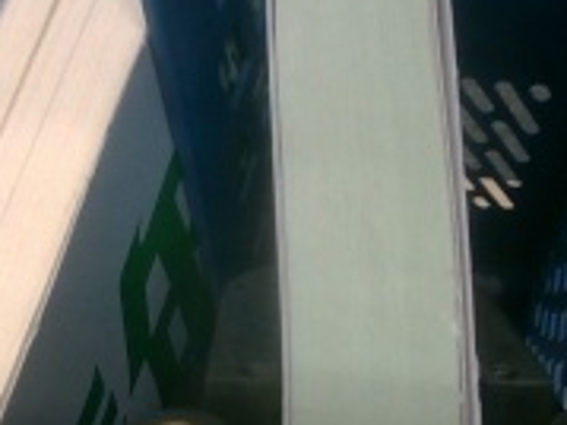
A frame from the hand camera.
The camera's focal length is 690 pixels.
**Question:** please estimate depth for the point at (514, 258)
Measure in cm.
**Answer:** It's about 32.1 cm away.

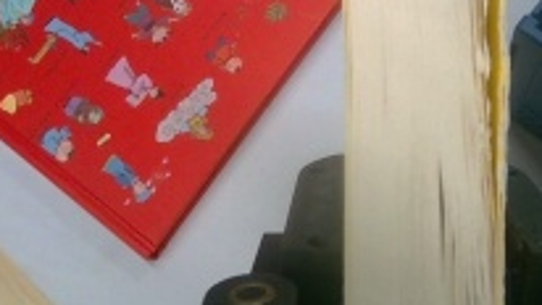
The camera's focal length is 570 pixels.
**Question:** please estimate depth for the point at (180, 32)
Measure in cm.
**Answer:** It's about 32.3 cm away.

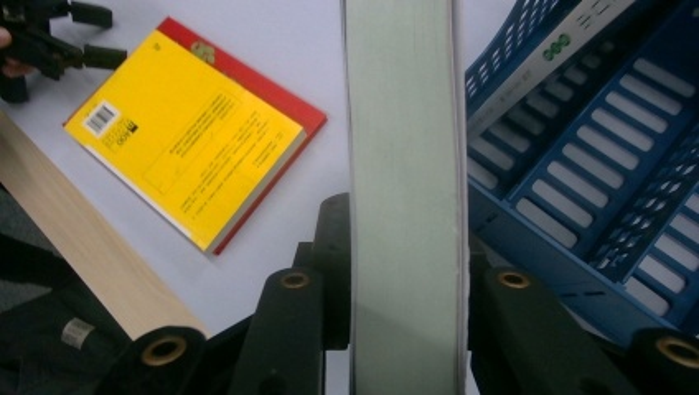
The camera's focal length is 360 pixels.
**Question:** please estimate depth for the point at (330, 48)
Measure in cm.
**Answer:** It's about 39.8 cm away.

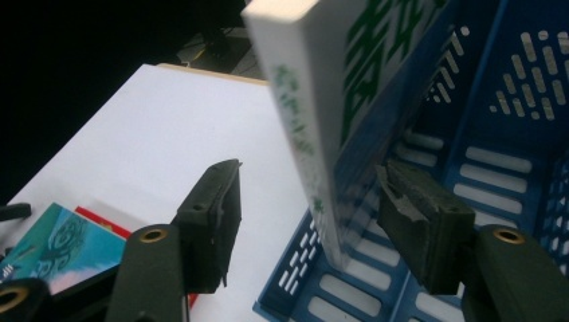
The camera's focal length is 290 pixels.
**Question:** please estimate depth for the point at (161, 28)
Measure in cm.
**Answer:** It's about 154.9 cm away.

